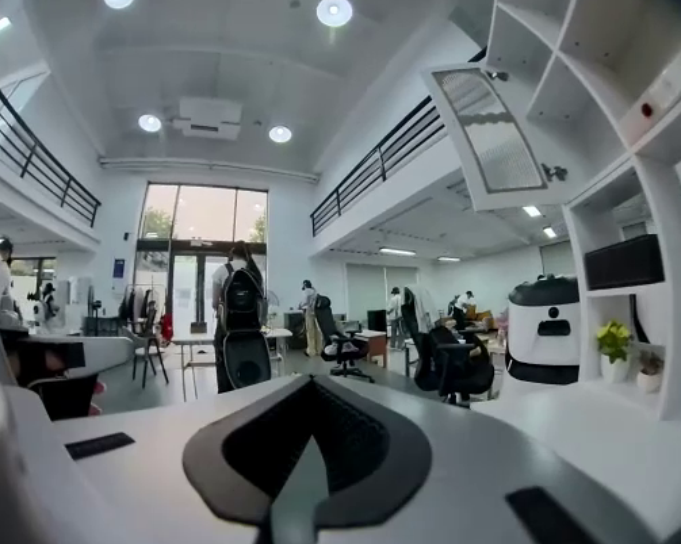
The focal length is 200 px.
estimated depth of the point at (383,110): 128.3 in
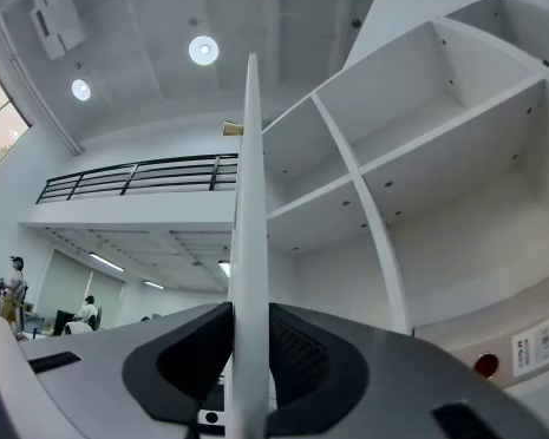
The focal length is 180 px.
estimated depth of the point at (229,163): 105.3 in
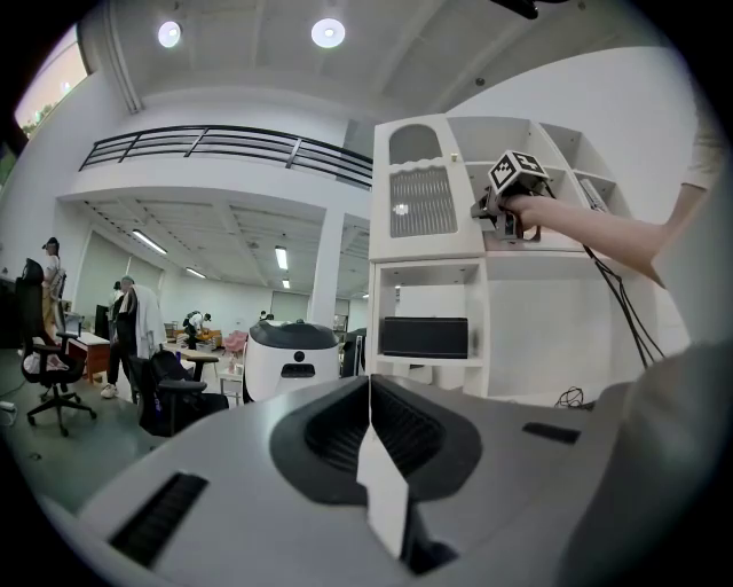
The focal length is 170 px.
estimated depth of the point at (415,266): 17.4 in
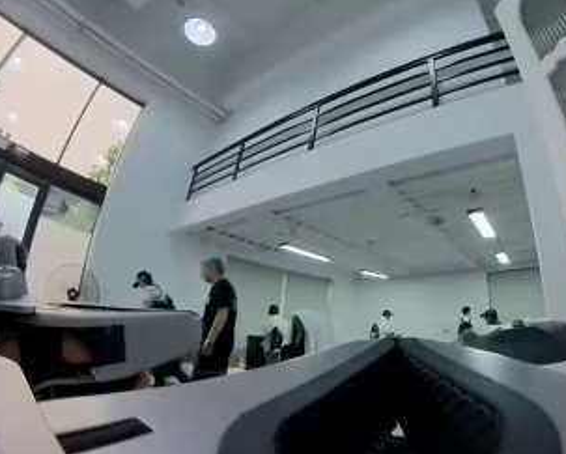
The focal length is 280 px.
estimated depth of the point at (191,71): 212.3 in
